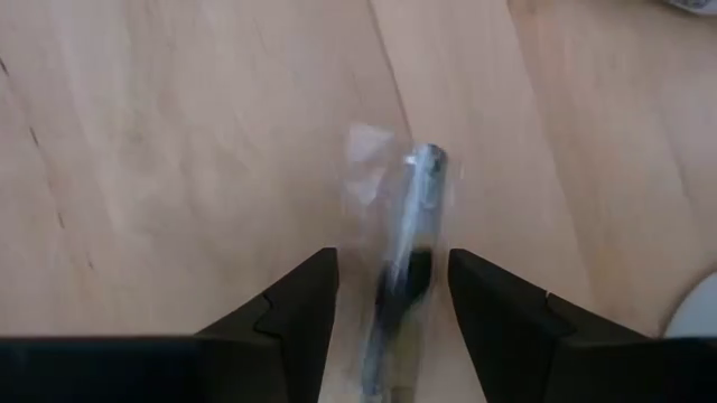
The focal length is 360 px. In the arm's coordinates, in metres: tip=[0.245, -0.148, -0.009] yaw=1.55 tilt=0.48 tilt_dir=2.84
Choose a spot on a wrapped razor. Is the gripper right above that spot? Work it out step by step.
Wrapped razor: pixel (409, 242)
Going straight down, the gripper lands at: (394, 268)
Error right in the image ~ 0.004 m
Error up in the image ~ 0.008 m
Image right, in the arm's axes = (cos(yaw), sin(yaw)) = (cos(1.55), sin(1.55)) = (0.021, 1.000)
Image up, in the arm's axes = (-sin(yaw), cos(yaw)) = (-1.000, 0.021)
Move = error right * image right + error up * image up = 0.004 * (0.021, 1.000) + 0.008 * (-1.000, 0.021) = (-0.008, 0.004) m
Target = tip + move = (0.245, -0.148) + (-0.008, 0.004) = (0.237, -0.144) m
Distance to move = sqrt((-0.008)**2 + 0.004**2) = 0.009 m
Lined up (within 0.02 m)? 0.009 < 0.02, so yes
